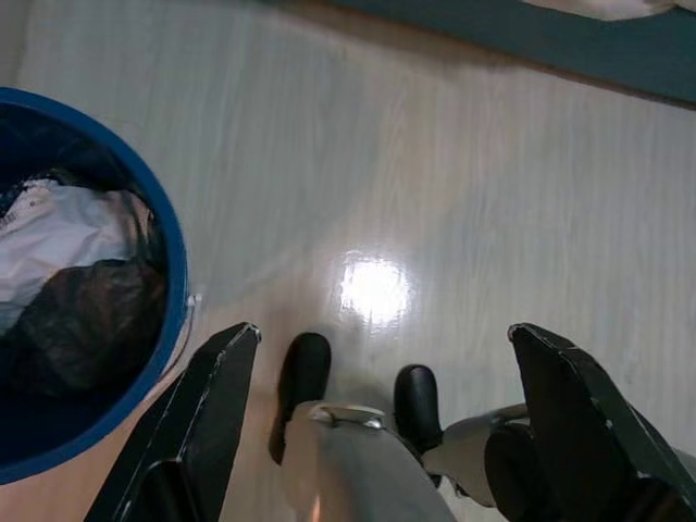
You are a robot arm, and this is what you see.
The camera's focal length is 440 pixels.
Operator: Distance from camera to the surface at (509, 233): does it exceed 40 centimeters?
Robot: yes
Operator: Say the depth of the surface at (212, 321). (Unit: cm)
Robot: It's roughly 68.5 centimeters from the lens.
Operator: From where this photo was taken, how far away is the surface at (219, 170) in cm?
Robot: Roughly 70.6 centimeters.
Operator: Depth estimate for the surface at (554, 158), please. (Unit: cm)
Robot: I'd estimate 80.8 centimeters.
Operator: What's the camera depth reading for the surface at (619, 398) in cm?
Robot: 7.9 centimeters, roughly.
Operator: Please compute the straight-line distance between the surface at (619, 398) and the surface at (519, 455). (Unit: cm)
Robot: roughly 30.7 centimeters
